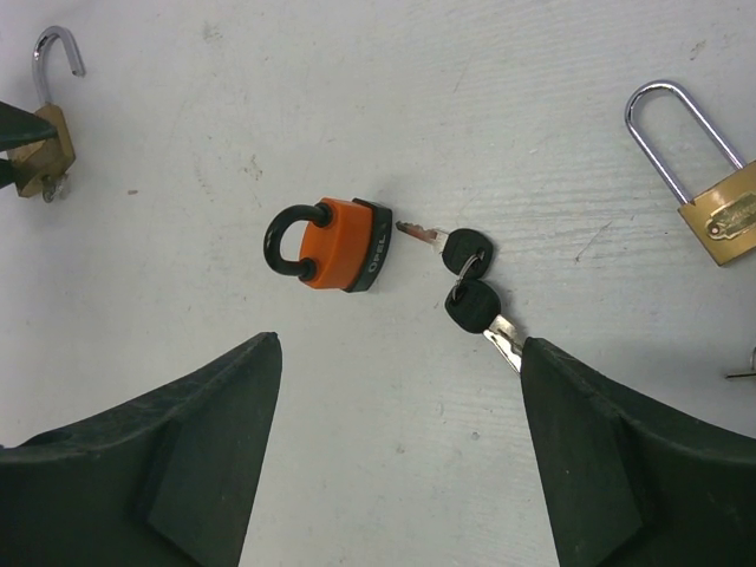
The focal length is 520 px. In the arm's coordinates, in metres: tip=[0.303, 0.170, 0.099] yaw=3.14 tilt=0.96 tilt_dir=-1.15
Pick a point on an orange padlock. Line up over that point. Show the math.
Orange padlock: pixel (328, 242)
Where the gripper would land: (509, 316)
Offset right in the picture ≈ -0.071 m
Offset up in the picture ≈ 0.033 m
Picture right, in the arm's axes = (cos(yaw), sin(yaw)) = (cos(3.14), sin(3.14)) = (-1.000, 0.002)
Picture up, in the arm's axes = (-sin(yaw), cos(yaw)) = (-0.002, -1.000)
Move = offset right * picture right + offset up * picture up = -0.071 * (-1.000, 0.002) + 0.033 * (-0.002, -1.000) = (0.071, -0.033) m
Target = tip + move = (0.303, 0.170) + (0.071, -0.033) = (0.374, 0.137) m
Length of the move = sqrt(0.071^2 + (-0.033)^2) = 0.078 m
Lined up to begin with (within 0.02 m)? 0.078 >= 0.02, so no
